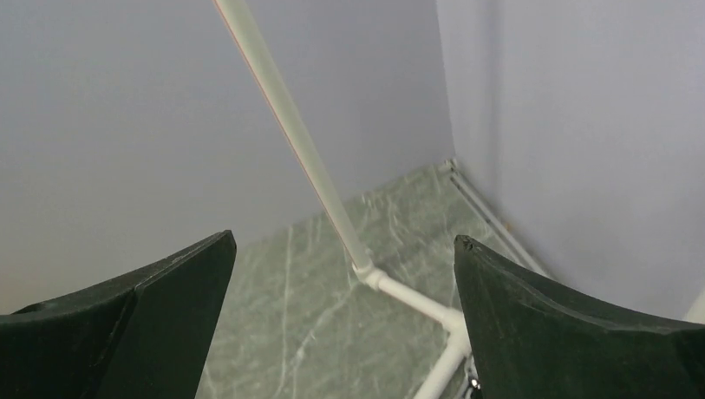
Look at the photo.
Which has more distance from the camera: the surface at (x=365, y=218) or the surface at (x=260, y=384)? the surface at (x=365, y=218)
Which has more distance from the camera: the surface at (x=440, y=235) or the surface at (x=519, y=153)? the surface at (x=440, y=235)
Which has more distance from the camera: the surface at (x=577, y=383) or the surface at (x=51, y=213)? the surface at (x=51, y=213)
Taking depth into account, what's the distance between the surface at (x=519, y=153) and the surface at (x=577, y=383), in mm? Roughly is fine. 529 mm
Need depth of the surface at (x=70, y=134) from the camera. In mm, please. Roughly is fine. 551 mm
Not the pixel distance, the real one: how far is the surface at (x=365, y=218) from the surface at (x=51, y=213), in mm? Roughly is fine. 535 mm
Find the distance between the surface at (x=440, y=235) and the surface at (x=260, y=384). In mm, please. Roughly is fine. 377 mm
